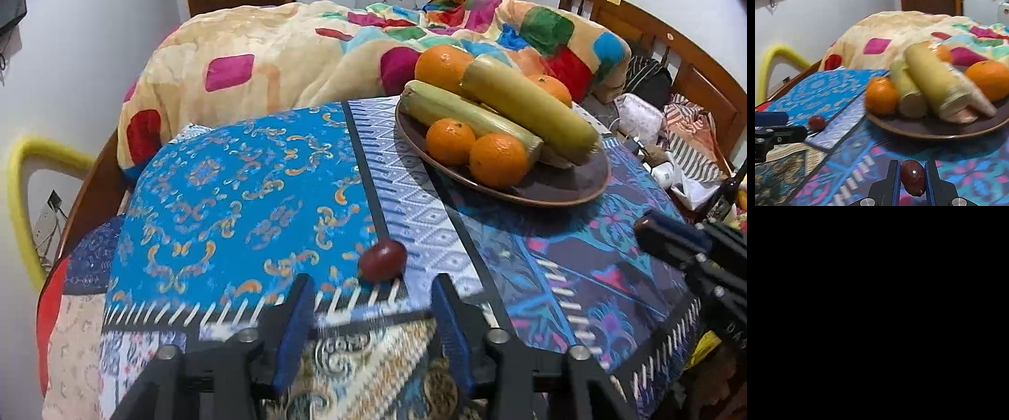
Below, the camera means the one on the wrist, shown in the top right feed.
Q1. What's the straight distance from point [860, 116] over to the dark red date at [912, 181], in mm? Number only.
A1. 148

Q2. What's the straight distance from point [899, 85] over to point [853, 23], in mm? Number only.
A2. 1922

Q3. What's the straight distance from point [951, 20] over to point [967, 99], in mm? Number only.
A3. 856

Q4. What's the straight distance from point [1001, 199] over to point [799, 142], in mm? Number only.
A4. 204

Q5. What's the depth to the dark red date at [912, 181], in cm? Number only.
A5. 11.2

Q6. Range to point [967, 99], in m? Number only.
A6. 0.162

